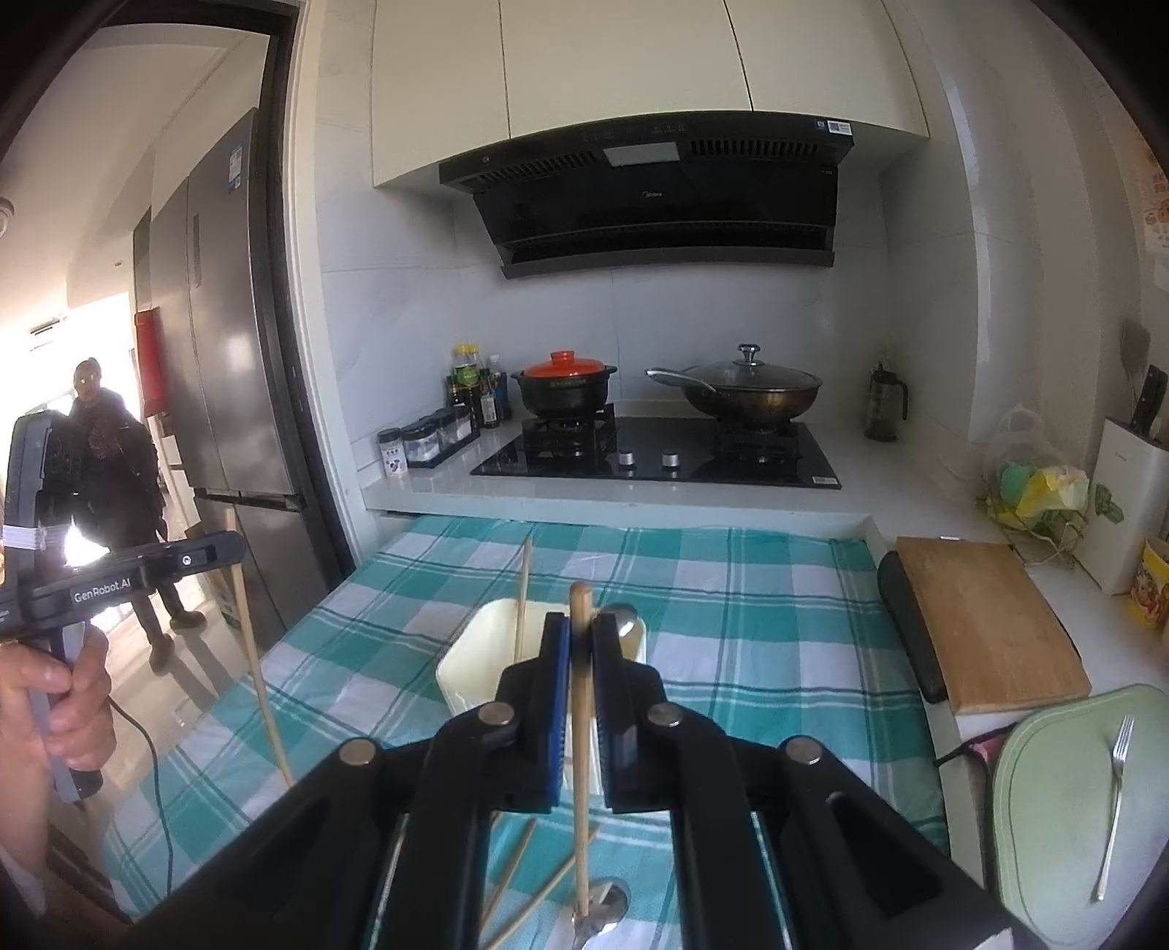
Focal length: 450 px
Operator: Determine the vector, in centimetres, from the camera's origin to the wok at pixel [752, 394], with components along x right, y down, z forward.
Robot: [33.0, -21.0, 78.1]
